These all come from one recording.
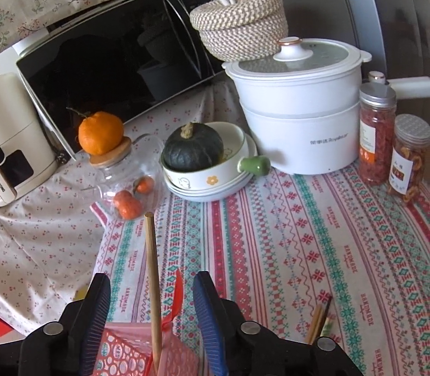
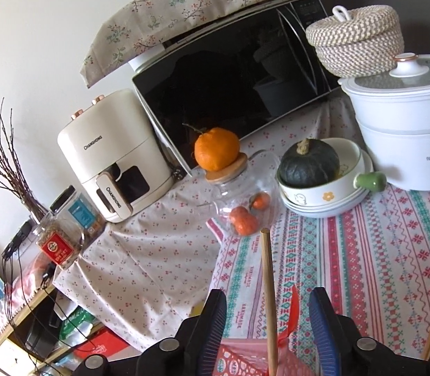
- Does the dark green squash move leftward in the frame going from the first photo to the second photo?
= no
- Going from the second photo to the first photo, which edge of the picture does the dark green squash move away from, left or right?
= right
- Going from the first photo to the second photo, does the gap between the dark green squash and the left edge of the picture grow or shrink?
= grow
